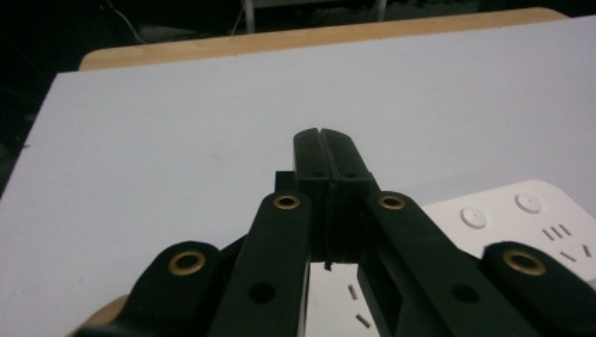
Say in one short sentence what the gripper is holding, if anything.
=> The gripper is closed and isn't holding anything.
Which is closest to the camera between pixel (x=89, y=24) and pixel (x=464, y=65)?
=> Pixel (x=464, y=65).
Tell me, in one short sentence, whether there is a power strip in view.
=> Yes, a power strip is partly visible behind the gripper.
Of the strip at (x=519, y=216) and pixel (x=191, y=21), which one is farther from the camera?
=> Pixel (x=191, y=21).
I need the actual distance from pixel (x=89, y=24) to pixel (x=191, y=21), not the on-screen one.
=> Roughly 704mm.
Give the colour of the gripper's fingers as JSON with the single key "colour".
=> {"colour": "black"}
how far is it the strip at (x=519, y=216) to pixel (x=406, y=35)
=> Roughly 385mm.
